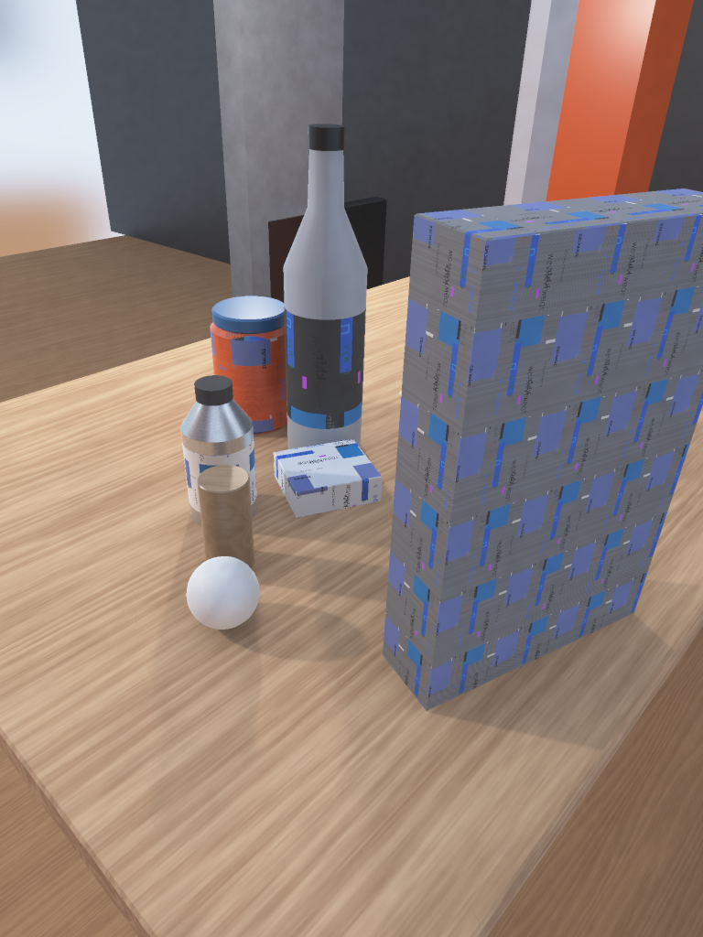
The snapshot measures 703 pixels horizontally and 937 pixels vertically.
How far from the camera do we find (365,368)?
35.15 inches

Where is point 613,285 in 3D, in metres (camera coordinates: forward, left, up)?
(0.332, -0.127, 0.089)

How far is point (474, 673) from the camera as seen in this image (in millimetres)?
442

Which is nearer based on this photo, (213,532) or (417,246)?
(417,246)

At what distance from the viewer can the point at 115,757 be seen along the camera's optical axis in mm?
401

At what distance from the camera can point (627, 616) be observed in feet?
1.68

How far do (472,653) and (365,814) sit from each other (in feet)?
0.37

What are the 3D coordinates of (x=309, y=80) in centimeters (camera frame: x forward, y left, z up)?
(163.8, 9.9, 92.6)

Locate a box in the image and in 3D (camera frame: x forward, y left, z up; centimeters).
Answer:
(327,478), at (61.3, 2.2, -0.9)

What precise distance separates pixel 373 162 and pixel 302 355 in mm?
3305

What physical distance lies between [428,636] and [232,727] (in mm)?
133

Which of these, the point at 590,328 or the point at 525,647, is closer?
the point at 590,328

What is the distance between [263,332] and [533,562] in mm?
380

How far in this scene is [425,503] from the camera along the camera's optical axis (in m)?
0.37

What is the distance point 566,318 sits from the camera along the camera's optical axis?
1.071 feet

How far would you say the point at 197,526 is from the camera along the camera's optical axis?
59.3 cm

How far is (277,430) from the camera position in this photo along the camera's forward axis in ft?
2.44
